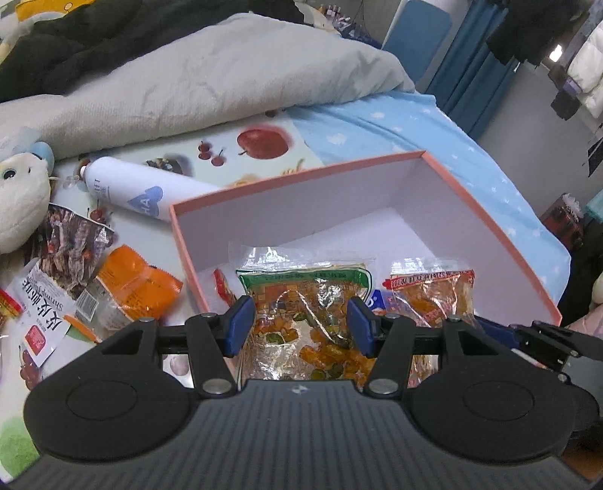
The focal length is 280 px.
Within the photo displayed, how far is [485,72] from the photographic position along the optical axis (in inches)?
59.34

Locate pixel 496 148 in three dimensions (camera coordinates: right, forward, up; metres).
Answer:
(1.579, 1.799, 0.713)

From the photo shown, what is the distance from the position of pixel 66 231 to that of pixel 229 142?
0.943ft

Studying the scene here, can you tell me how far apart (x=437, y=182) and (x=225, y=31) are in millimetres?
556

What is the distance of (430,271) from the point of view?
207 mm

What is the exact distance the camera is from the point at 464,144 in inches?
27.64

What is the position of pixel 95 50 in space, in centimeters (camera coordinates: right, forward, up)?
(-38.6, 33.3, 35.0)

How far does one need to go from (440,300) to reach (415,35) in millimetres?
1732

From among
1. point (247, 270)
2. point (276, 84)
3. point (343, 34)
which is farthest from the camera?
point (343, 34)

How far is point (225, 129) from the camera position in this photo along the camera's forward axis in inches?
17.64

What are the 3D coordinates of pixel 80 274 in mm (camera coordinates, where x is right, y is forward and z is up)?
(-227, 224, -39)

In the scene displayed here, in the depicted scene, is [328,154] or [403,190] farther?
[328,154]

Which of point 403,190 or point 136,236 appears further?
point 403,190

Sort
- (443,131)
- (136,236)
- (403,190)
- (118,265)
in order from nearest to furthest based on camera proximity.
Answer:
(118,265) < (136,236) < (403,190) < (443,131)

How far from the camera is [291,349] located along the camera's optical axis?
0.145m

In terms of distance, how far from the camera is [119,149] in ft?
1.205

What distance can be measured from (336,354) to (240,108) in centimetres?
41.3

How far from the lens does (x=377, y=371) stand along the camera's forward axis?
0.067m

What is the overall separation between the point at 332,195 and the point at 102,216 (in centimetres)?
29.7

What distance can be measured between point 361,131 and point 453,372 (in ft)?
1.827

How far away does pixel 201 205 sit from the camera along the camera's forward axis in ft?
0.730

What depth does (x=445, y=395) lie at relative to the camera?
0.052 metres

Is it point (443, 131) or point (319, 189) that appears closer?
point (319, 189)
